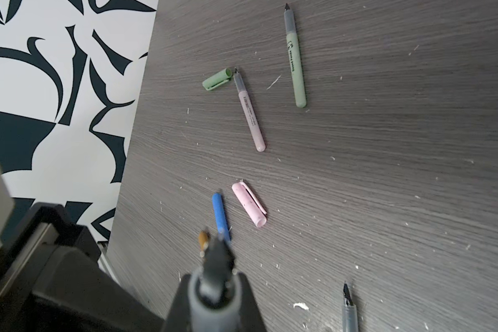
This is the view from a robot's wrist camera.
Operator: Suppose the pink pen @ x=249, y=110 were carried across to the other side of the gripper. Would the gripper then be to the right of it, as the camera sees it?
A) no
B) yes
Robot: B)
Operator: If a wipe transition reveals the image starting from the right edge, is the gripper revealed before or after the pink pen @ x=249, y=110?
A) after
B) before
Robot: A)
Operator: If the gripper moved left, as seen from its wrist camera, would that carry it toward the pale green pen @ x=295, y=64?
A) yes
B) no
Robot: B)
